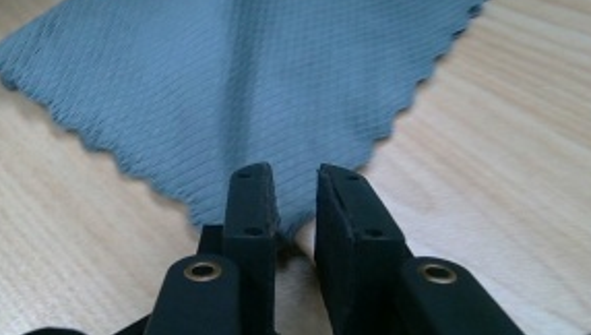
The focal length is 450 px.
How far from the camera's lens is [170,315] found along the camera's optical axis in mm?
57

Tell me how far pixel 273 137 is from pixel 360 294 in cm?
6.7

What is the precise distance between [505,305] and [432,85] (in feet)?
0.233

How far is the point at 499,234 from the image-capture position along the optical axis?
0.399 ft

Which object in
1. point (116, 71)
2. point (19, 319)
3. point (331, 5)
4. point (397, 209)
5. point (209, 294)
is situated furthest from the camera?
point (331, 5)

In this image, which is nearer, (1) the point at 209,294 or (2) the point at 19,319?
(1) the point at 209,294

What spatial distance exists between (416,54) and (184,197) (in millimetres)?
92

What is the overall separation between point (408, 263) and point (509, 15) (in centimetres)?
13.5

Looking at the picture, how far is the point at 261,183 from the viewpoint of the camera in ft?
0.290

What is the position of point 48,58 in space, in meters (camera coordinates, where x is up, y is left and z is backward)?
(0.037, 0.084, -0.148)

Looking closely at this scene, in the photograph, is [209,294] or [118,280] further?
[118,280]

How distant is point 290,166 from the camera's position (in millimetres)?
117

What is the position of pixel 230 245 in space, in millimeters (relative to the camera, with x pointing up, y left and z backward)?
(-12, 10, -71)

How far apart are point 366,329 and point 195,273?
30 mm

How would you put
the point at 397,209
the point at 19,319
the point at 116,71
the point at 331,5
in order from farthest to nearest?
the point at 331,5
the point at 116,71
the point at 397,209
the point at 19,319

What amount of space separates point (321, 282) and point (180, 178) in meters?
0.048

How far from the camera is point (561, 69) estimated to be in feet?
0.512

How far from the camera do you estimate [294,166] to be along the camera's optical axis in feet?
0.385

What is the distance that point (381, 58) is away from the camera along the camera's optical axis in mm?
155

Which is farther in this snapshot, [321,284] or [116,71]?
[116,71]

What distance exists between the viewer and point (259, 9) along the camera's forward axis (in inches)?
6.43

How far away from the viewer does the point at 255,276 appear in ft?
0.232

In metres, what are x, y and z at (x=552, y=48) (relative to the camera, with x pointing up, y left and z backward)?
(0.040, -0.087, -0.162)
